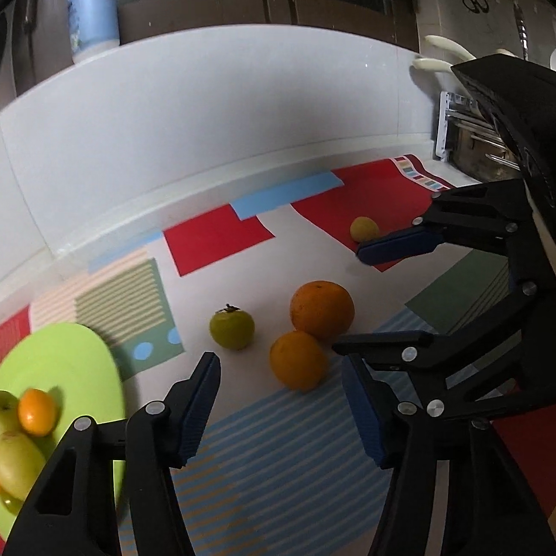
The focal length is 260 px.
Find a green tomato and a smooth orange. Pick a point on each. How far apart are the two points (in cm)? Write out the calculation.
Green tomato: at (232, 327), depth ≈ 16.5 cm
Smooth orange: at (322, 307), depth ≈ 15.7 cm
Gap across the image ≈ 5.8 cm
Depth gap = 16.5 - 15.7 = 0.8 cm
Total distance = √(gap across the image² + depth gap²) = √(5.8² + 0.8²) = 5.9 cm
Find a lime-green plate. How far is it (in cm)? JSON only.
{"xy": [63, 359], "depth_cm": 16.3}
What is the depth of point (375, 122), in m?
0.370
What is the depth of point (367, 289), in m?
0.208
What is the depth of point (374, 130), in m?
0.381
